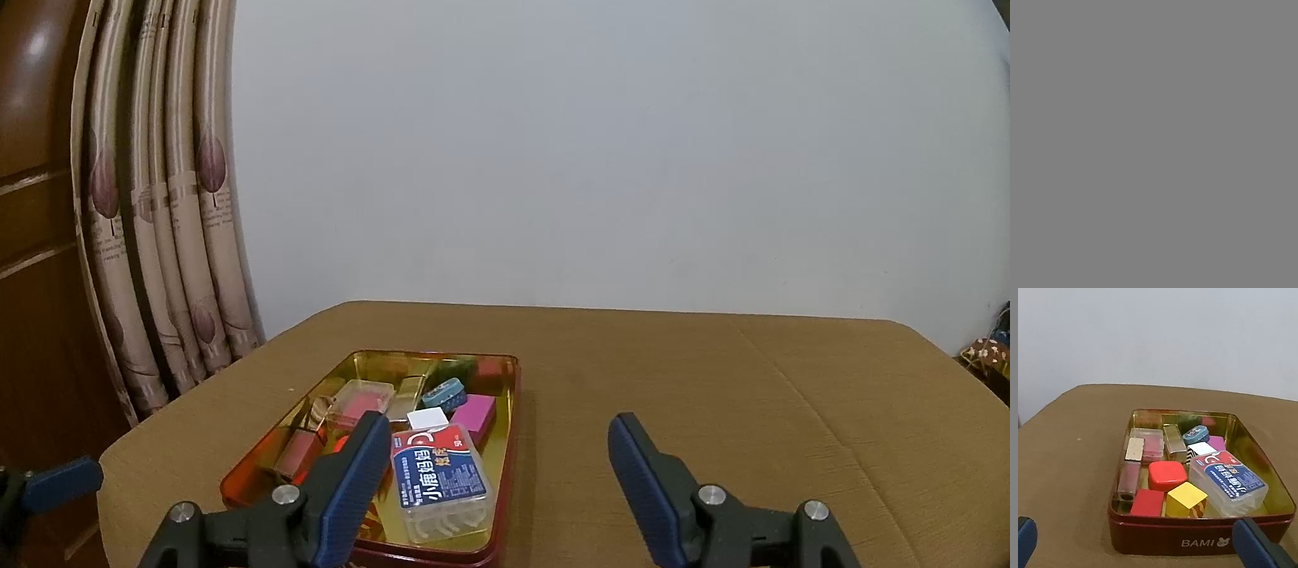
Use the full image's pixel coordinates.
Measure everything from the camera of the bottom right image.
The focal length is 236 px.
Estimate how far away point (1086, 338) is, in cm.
63.6
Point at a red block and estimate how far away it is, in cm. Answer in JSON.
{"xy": [1147, 503], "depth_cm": 23.7}
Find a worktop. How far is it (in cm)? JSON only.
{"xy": [1060, 481], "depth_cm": 31.0}
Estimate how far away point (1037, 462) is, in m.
0.347
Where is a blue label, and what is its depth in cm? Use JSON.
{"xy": [1231, 483], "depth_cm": 23.3}
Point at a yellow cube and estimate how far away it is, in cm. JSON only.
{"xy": [1187, 496], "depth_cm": 22.4}
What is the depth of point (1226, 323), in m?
0.533
